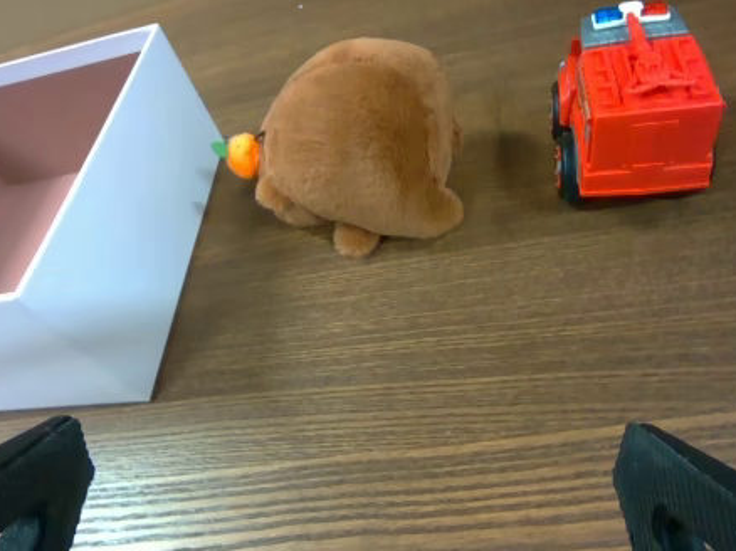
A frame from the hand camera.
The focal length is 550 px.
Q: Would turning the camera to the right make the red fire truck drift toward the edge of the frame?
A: No.
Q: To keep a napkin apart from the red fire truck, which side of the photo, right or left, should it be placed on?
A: Left.
